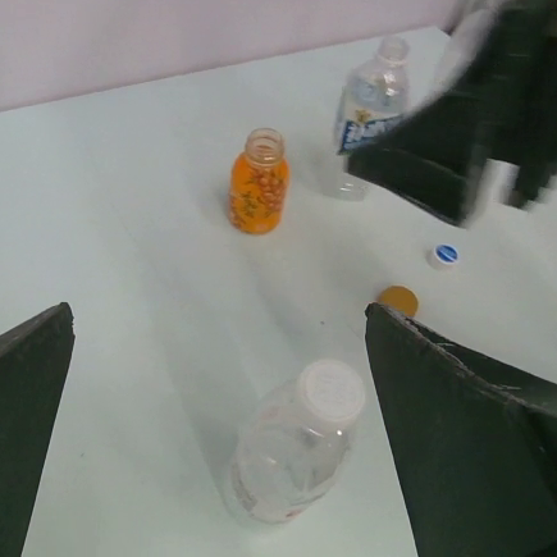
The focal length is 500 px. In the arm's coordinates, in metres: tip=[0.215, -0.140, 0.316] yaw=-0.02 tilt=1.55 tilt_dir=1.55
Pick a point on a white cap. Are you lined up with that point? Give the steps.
White cap: at (329, 387)
Spot straight below the gripper: (201, 519)
Offset right in the picture ≈ 0.056 m
Offset up in the picture ≈ 0.016 m
Picture right, in the arm's axes = (cos(yaw), sin(yaw)) = (cos(-0.02), sin(-0.02)) = (1.000, -0.020)
Picture up, in the arm's axes = (-sin(yaw), cos(yaw)) = (0.020, 1.000)
Move = offset right × picture right + offset up × picture up = 0.056 × (1.000, -0.020) + 0.016 × (0.020, 1.000) = (0.056, 0.015) m
Goal = tip + move = (0.215, -0.140) + (0.056, 0.015) = (0.271, -0.125) m
Length of the move = √(0.056² + 0.015²) = 0.058 m
Lined up (within 0.02 m)? 0.058 ≥ 0.02, so no
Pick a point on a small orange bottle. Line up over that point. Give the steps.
Small orange bottle: at (261, 167)
Spot straight below the gripper: (201, 519)
Offset right in the picture ≈ 0.052 m
Offset up in the picture ≈ 0.303 m
Picture right, in the arm's axes = (cos(yaw), sin(yaw)) = (cos(-0.02), sin(-0.02)) = (1.000, -0.020)
Picture up, in the arm's axes = (-sin(yaw), cos(yaw)) = (0.020, 1.000)
Move = offset right × picture right + offset up × picture up = 0.052 × (1.000, -0.020) + 0.303 × (0.020, 1.000) = (0.058, 0.302) m
Goal = tip + move = (0.215, -0.140) + (0.058, 0.302) = (0.273, 0.162) m
Length of the move = √(0.058² + 0.302²) = 0.308 m
Lined up to begin with (within 0.02 m)? 0.308 ≥ 0.02, so no
